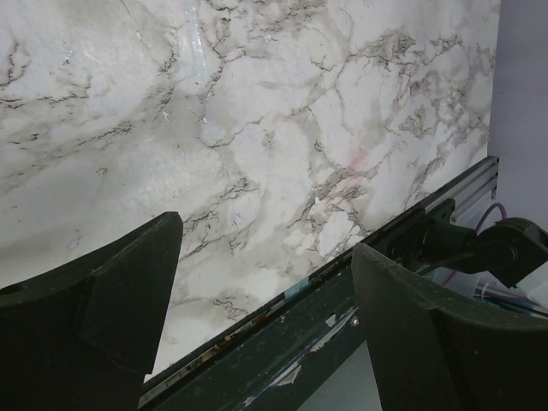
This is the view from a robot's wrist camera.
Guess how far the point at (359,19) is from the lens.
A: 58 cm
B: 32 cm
B
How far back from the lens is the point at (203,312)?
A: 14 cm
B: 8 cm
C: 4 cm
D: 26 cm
D
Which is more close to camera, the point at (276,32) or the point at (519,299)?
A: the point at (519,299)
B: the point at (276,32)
B
